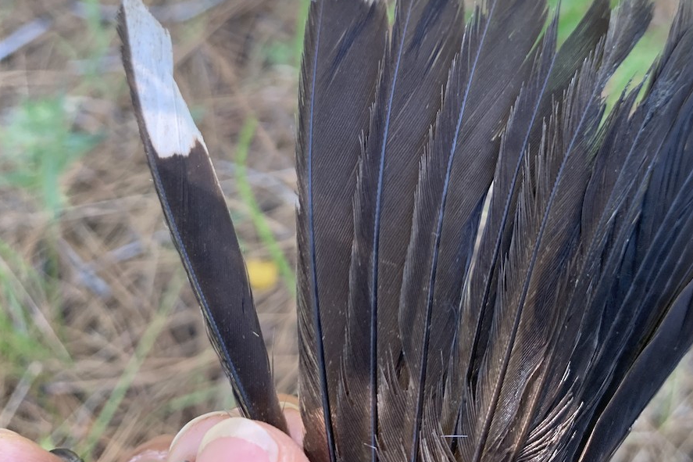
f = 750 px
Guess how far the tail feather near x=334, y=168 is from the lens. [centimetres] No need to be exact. Maybe 11 centimetres.
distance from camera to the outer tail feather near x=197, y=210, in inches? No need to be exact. 4 inches.
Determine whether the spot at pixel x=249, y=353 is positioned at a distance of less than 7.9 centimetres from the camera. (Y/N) N
